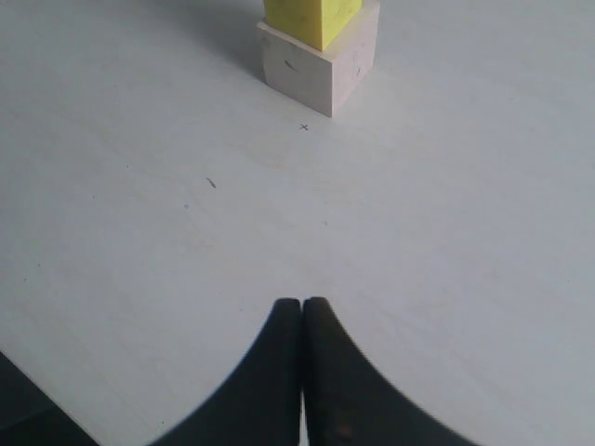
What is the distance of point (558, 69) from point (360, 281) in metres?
0.297

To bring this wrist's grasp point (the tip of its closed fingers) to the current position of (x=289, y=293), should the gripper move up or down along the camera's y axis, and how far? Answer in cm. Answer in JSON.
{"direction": "down", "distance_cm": 4.0}

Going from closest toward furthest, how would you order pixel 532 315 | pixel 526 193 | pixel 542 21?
pixel 532 315 < pixel 526 193 < pixel 542 21

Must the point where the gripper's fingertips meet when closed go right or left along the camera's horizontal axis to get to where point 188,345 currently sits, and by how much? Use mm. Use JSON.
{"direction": "left", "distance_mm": 89}

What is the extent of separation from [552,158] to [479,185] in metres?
0.073

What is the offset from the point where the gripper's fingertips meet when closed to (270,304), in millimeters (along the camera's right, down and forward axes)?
(-24, 49, 262)

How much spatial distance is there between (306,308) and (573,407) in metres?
0.322

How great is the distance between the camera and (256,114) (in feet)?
1.527

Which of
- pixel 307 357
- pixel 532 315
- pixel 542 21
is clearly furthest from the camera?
pixel 542 21

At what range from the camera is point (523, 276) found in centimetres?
37.5

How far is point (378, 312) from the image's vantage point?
0.372 meters

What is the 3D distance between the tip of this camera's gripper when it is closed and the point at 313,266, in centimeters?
27.4

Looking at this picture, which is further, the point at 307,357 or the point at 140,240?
the point at 140,240

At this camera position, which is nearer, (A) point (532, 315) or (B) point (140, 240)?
(A) point (532, 315)

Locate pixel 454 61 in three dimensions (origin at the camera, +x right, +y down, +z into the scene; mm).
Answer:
(162, -148, 474)

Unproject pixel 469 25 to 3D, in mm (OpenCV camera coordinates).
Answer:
(185, -192, 494)

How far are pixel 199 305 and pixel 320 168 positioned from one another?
165 millimetres

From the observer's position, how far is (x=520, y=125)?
0.435 metres

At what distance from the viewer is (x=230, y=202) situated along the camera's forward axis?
0.426m

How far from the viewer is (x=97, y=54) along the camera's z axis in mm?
518

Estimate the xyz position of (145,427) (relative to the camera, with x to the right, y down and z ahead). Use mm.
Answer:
(-114, 168, 349)

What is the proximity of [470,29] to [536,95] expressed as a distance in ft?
0.336

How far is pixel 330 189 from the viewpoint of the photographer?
42.3cm

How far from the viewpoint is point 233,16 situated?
1.727ft

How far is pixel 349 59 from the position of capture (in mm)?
412

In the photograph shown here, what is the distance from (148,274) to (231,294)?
0.252 feet

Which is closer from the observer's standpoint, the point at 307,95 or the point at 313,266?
the point at 313,266
